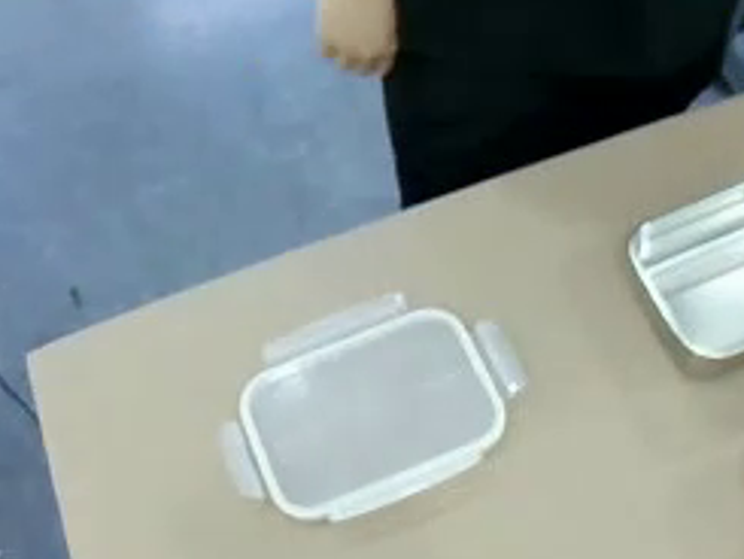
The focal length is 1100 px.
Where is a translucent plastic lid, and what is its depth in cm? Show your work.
Pixel: (378, 402)
Opposite edges: (233, 465), (507, 350)
Size in the image = sqrt((507 - 233)^2 + (465 - 350)^2) = 297 px
Physical size: about 22.7 cm
Depth = focal length * physical size / size in the image = 1100 * 22.7 / 297 = 84.1 cm
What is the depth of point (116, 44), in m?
2.292
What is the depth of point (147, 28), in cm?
229.8
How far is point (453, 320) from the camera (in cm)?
85.5
